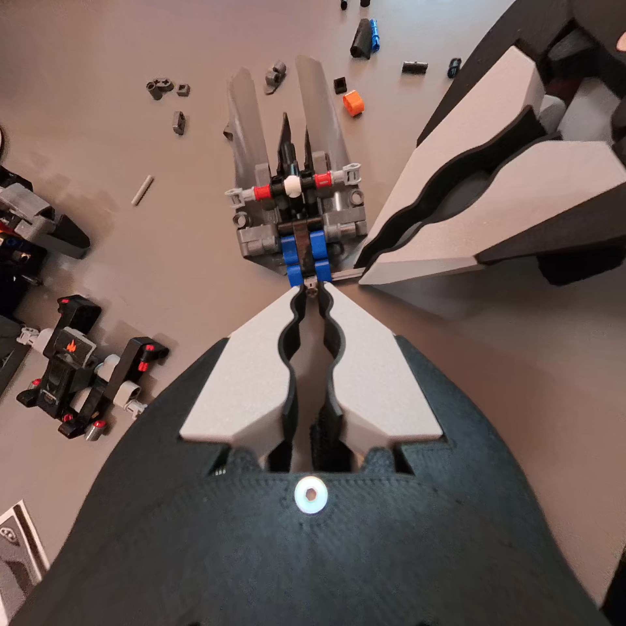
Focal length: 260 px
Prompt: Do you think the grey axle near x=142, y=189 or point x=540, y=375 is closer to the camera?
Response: point x=540, y=375

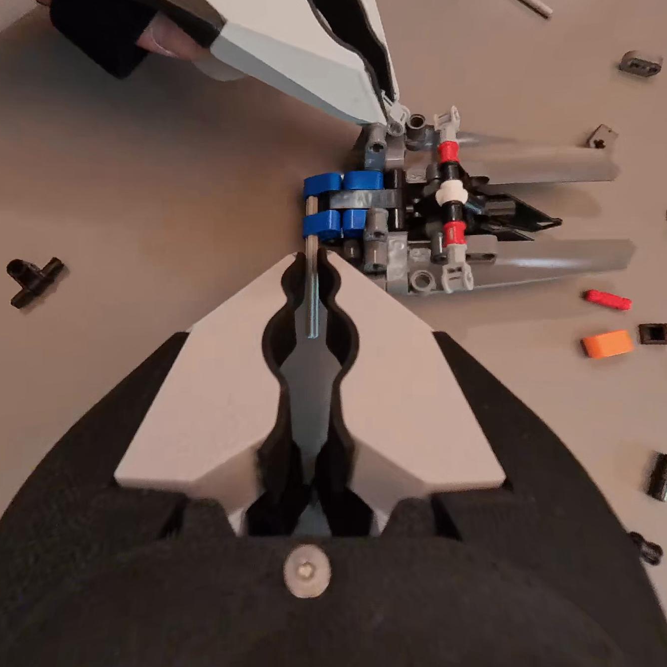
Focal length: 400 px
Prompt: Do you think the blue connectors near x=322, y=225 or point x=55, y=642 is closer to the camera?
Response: point x=55, y=642

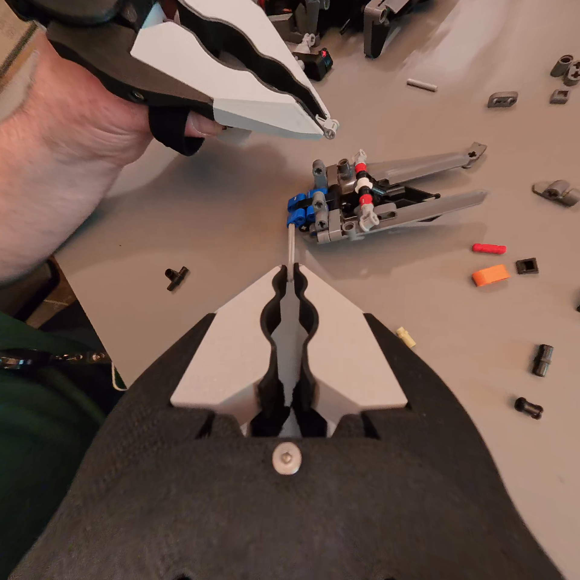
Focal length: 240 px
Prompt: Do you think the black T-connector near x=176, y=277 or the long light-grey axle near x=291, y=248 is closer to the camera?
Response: the long light-grey axle

